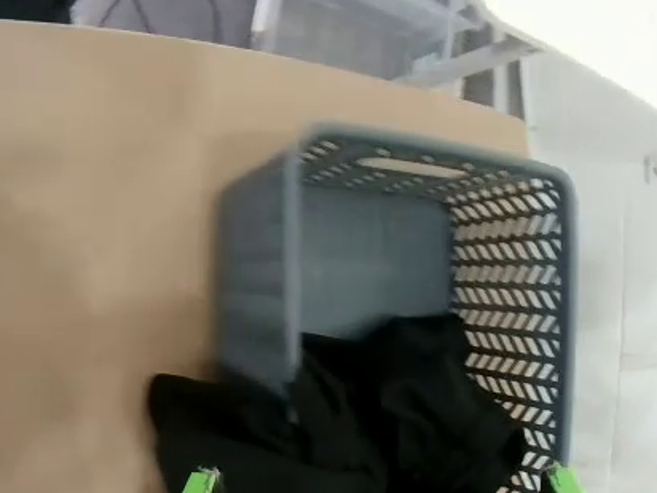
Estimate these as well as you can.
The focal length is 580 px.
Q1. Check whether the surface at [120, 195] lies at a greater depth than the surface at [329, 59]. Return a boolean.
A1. false

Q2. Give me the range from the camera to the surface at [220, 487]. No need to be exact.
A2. 13 centimetres

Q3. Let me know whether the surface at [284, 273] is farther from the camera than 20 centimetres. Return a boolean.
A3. true

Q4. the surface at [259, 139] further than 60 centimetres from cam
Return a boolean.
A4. false

